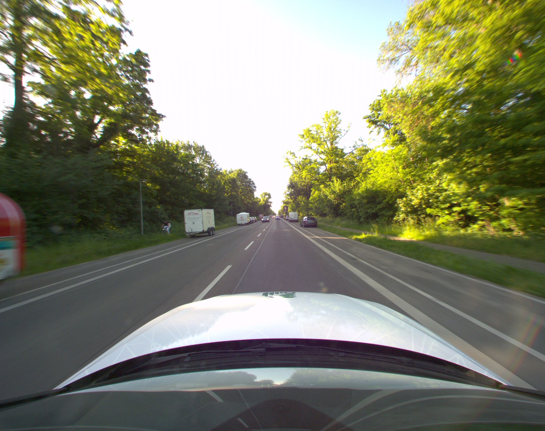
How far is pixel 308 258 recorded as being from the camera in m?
7.15

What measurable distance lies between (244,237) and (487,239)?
13310mm

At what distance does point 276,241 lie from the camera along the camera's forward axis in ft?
39.1

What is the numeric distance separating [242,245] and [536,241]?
11.9 metres

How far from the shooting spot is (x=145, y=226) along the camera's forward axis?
2032 cm

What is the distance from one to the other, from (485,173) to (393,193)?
7.32m

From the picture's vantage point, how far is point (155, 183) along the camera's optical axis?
32.8 m

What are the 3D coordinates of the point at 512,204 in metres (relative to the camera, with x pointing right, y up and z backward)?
(13.93, 0.60, -12.02)

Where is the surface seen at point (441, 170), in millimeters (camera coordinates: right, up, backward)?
(9318, 2420, -11528)

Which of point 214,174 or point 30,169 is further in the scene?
point 214,174

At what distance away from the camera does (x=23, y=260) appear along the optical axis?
460 centimetres

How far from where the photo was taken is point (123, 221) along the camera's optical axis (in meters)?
23.0

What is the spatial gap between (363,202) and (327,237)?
10.6m

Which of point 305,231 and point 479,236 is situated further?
point 305,231

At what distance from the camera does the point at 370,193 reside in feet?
71.2

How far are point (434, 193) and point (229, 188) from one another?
56324 millimetres

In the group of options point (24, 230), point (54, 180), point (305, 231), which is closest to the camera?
point (24, 230)

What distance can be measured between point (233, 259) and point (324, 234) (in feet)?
34.4

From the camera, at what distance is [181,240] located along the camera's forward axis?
1580 centimetres

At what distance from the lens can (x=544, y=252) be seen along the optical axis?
703cm

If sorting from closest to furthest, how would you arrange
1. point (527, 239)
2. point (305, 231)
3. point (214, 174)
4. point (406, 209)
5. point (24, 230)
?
point (24, 230) → point (527, 239) → point (406, 209) → point (305, 231) → point (214, 174)

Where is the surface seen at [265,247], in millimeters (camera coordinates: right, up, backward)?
(-531, -1562, -9759)

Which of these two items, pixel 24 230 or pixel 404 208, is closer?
pixel 24 230
